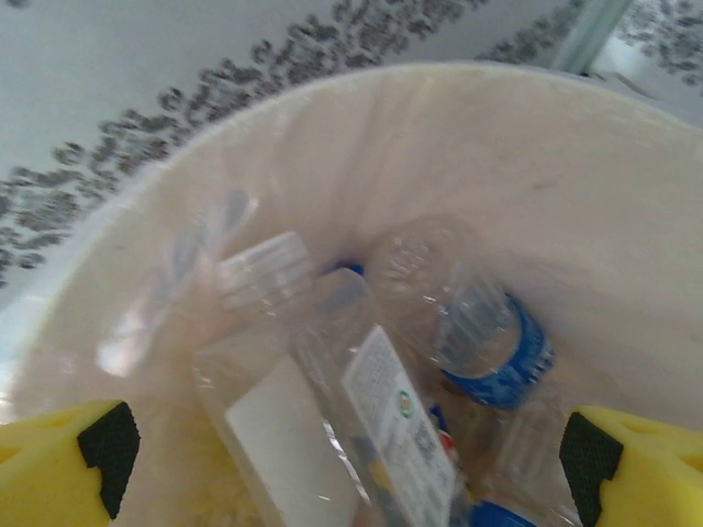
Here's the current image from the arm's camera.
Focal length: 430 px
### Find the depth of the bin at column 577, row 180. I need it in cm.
It's 18.4 centimeters away.

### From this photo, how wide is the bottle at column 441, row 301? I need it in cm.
The bottle at column 441, row 301: about 6.3 centimeters.

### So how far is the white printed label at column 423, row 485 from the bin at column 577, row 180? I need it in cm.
About 14.9 centimeters.

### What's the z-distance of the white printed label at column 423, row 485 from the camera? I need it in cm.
Depth: 18.9 centimeters.

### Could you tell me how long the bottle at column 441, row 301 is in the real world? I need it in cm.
Looks like 11.8 centimeters.

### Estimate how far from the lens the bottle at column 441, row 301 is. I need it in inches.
I'd estimate 10.4 inches.

